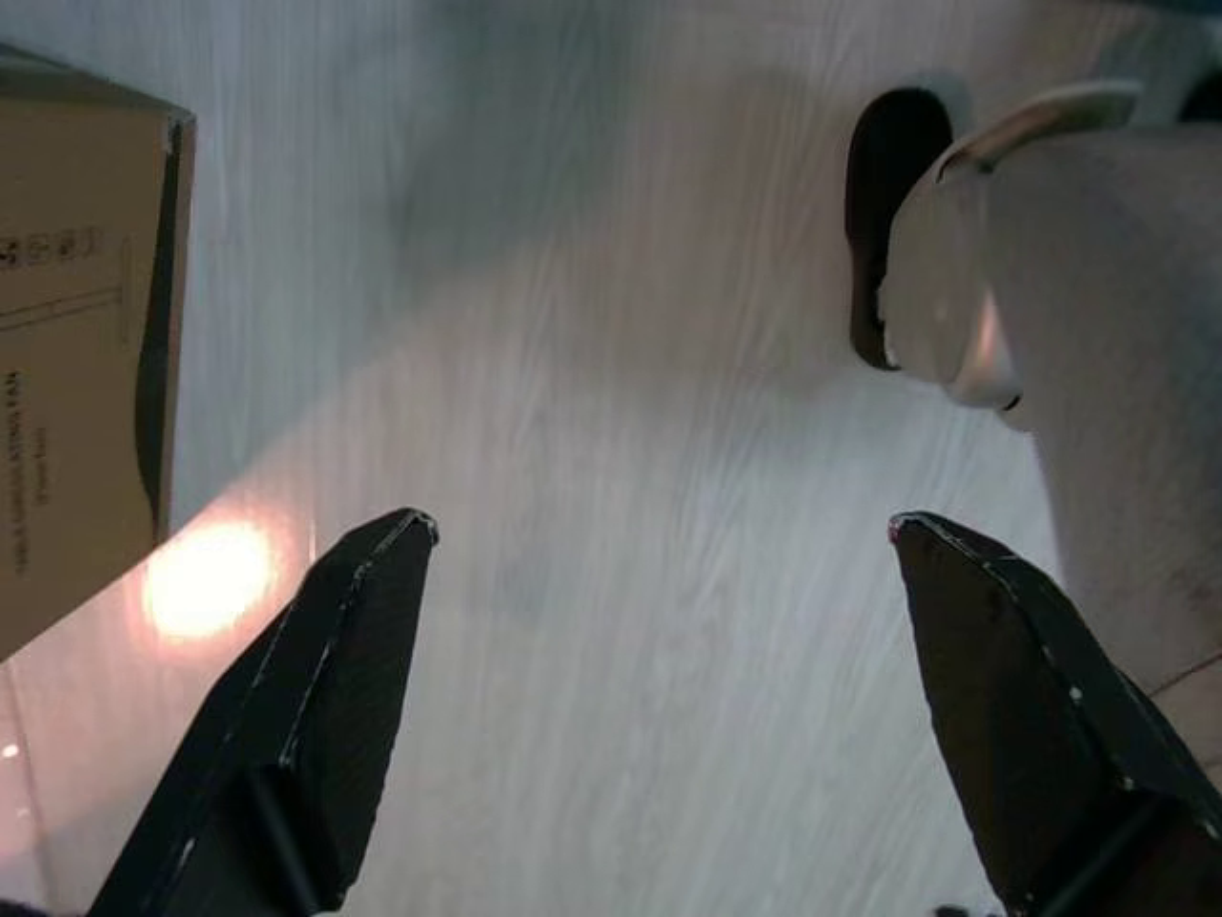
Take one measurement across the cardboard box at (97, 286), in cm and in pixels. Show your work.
Actual size ≈ 40.5 cm
Opposite edges: (97, 79), (97, 593)
Size in pixels = 593 − 79 = 514 px
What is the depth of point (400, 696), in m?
0.096
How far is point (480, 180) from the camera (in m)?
0.556
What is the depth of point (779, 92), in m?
0.523
